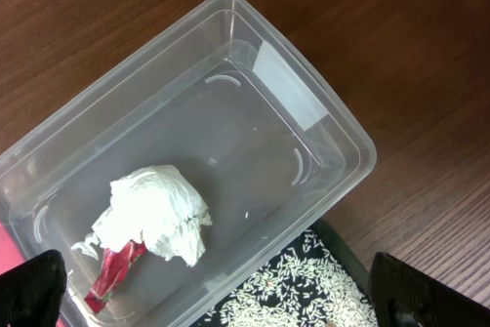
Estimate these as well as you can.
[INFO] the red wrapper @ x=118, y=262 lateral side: left
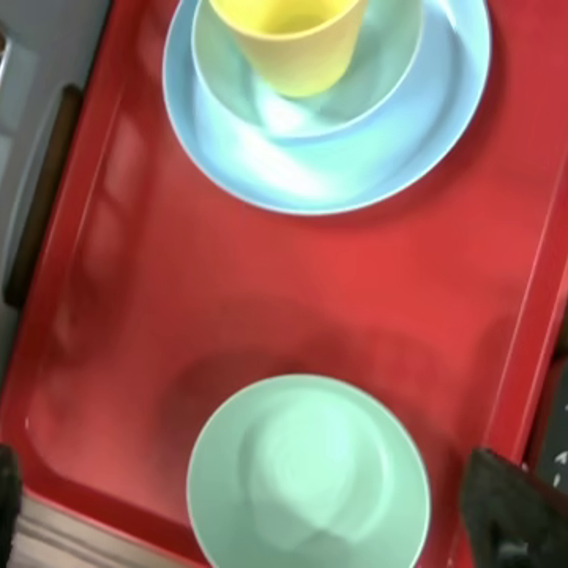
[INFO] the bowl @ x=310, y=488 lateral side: right
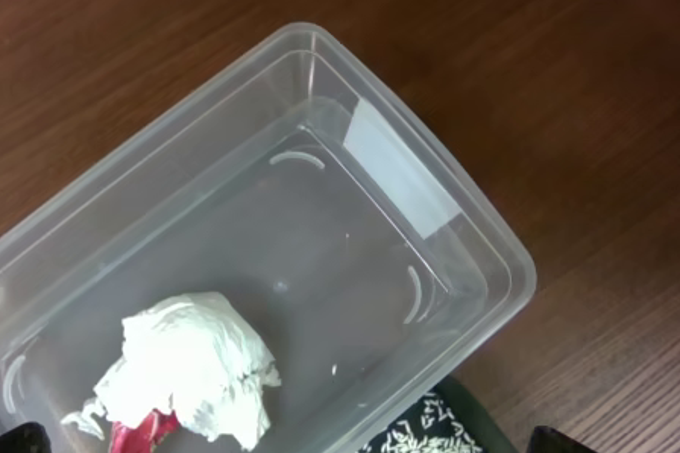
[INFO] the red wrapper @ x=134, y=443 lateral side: left
